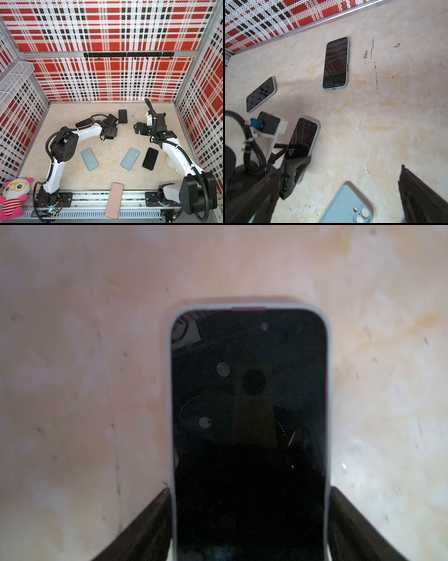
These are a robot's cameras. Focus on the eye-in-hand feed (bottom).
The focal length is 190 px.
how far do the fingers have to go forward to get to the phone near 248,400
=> Around 16 millimeters.
